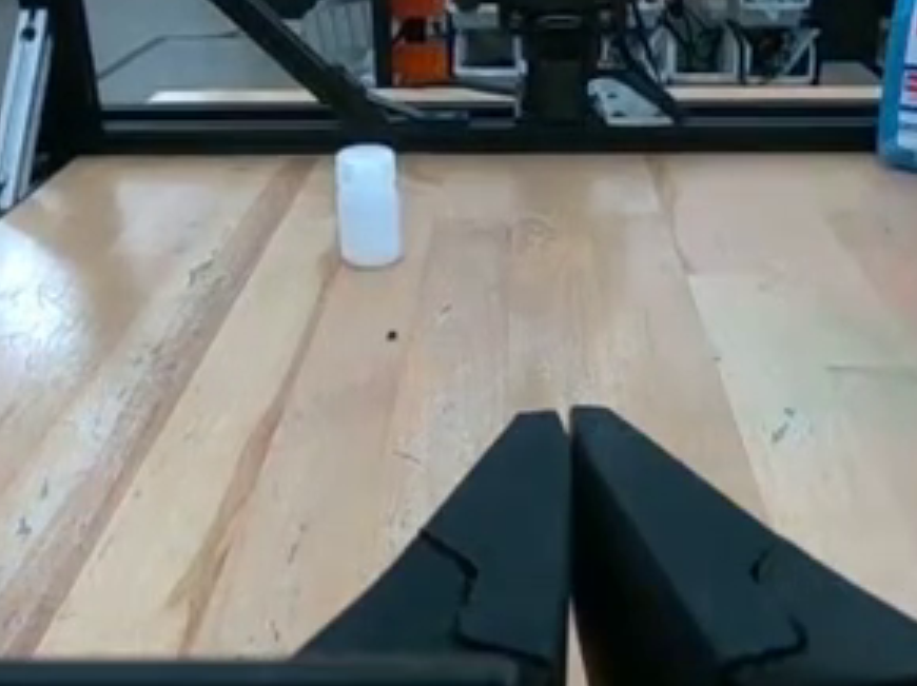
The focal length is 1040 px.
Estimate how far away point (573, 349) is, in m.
0.479
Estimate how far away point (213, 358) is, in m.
0.480
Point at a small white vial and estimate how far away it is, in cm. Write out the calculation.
Position in the image: (368, 162)
Endpoints: (368, 147), (368, 267)
Apparent size = 267 - 147 = 120 px
Actual size ≈ 6.6 cm
Depth = focal length * actual size / apparent size = 1040 * 6.6 / 120 = 57.2 cm
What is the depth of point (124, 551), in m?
0.355
